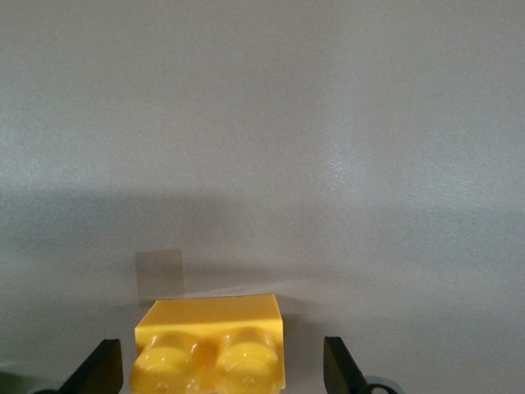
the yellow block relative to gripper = 0.0 cm left, 1.0 cm up and 2.1 cm back
